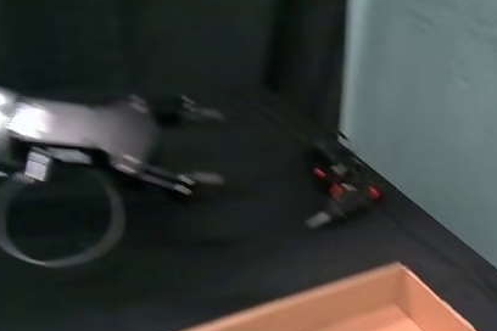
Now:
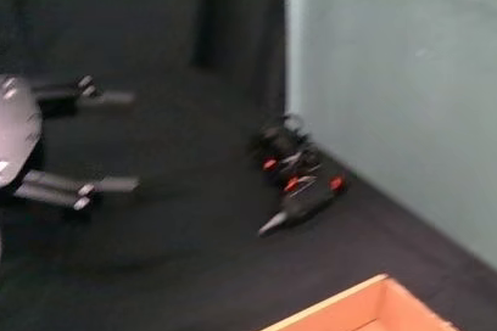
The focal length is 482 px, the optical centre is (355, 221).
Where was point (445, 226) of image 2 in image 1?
[474, 242]
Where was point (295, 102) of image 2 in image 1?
[347, 122]
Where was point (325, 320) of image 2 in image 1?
[352, 294]
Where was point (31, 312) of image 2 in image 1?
[135, 269]
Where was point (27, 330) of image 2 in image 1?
[133, 281]
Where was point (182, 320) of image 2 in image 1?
[243, 286]
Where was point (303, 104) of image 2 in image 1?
[354, 123]
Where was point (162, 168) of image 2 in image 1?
[232, 171]
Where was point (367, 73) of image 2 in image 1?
[413, 99]
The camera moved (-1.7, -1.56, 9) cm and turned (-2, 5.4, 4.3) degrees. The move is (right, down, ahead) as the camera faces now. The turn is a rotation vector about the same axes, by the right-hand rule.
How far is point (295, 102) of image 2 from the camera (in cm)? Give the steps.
In image 1: (347, 122)
Lens distortion: small
With the camera's turn undone = (347, 122) rotated by (2, -5.4, -4.3) degrees = (293, 106)
Disparity in y = 106 - 102 = 4 px, too small to triangulate
Depth by eye ≈ 108.2 cm
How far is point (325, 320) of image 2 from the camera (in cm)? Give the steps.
In image 1: (352, 294)
Lens distortion: small
With the camera's turn undone = (352, 294) rotated by (2, -5.4, -4.3) degrees = (311, 279)
Disparity in y = 279 - 320 = -41 px
Pixels from centre = 279 - 221 = 58 px
Depth = (focal length × move down - pixels from centre × move ahead) / disparity = (482 × (-1.56) - 58 × 9) / (-41) = (-751.92 - 522) / (-41) = -1273.92 / (-41) = 31.1 cm
